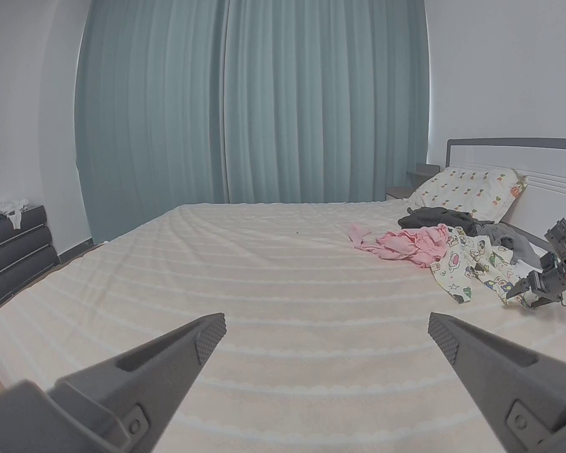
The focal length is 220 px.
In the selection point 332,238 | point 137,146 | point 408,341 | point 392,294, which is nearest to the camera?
point 408,341

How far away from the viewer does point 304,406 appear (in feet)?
0.89

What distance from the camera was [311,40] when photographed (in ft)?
4.28

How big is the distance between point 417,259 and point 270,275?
17.62 inches

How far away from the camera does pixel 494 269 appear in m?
0.43

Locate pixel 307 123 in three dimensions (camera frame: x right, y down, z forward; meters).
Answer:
(0.170, -0.772, 1.530)

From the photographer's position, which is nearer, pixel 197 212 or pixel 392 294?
pixel 392 294

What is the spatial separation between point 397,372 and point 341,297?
0.23m

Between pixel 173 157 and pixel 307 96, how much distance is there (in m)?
1.17

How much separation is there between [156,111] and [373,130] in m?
1.78

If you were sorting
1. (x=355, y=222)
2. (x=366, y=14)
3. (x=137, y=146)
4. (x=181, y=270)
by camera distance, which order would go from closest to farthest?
(x=181, y=270) < (x=355, y=222) < (x=366, y=14) < (x=137, y=146)

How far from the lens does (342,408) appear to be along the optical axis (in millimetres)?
259

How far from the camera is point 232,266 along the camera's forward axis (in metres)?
0.70

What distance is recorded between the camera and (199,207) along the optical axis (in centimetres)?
148.2

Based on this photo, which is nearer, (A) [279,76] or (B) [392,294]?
(B) [392,294]

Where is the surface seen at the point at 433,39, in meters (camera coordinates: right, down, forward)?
(1.149, -1.517, 1.102)

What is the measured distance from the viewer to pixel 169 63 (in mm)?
1422

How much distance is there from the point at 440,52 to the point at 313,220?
164.4 centimetres

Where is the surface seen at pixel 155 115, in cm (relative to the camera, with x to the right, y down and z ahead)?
(-108.4, -87.0, 157.3)

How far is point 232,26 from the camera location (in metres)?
1.30

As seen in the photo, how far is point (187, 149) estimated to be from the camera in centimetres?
162.2

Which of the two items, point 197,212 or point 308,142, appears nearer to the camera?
point 197,212

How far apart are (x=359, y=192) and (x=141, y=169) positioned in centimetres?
187.0
